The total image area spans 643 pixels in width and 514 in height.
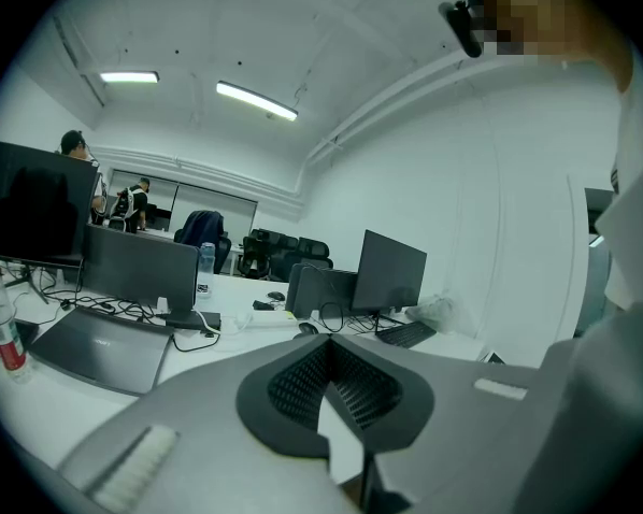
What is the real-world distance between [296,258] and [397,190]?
1.24 metres

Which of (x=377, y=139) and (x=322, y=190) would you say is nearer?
(x=377, y=139)

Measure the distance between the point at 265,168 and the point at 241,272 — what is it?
207.2 centimetres

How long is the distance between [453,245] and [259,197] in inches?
132.16

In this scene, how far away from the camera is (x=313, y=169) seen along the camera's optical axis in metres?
3.36

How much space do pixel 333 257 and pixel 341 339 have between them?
218.6 cm

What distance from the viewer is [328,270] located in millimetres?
720

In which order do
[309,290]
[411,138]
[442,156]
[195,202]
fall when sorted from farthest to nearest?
1. [195,202]
2. [411,138]
3. [442,156]
4. [309,290]

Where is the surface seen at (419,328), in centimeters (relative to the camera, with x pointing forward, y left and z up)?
(77.3, -54.3, -40.1)

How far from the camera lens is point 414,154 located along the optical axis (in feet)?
4.48

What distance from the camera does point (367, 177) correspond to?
77.06 inches

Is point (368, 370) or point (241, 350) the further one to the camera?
point (241, 350)

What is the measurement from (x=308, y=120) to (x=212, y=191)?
2.36 m

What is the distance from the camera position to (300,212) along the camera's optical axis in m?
3.70

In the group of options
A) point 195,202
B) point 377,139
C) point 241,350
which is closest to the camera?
point 241,350

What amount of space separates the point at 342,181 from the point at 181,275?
2.52 metres

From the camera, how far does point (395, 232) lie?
1472 mm

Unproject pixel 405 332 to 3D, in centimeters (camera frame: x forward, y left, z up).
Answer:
(69.7, -41.1, -37.5)

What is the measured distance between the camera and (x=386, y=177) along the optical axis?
1.67 m

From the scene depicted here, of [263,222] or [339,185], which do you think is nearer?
[339,185]

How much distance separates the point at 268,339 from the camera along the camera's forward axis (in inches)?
20.26

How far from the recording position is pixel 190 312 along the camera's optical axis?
479mm

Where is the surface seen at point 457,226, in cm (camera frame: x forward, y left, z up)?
(97.1, -100.6, 22.5)
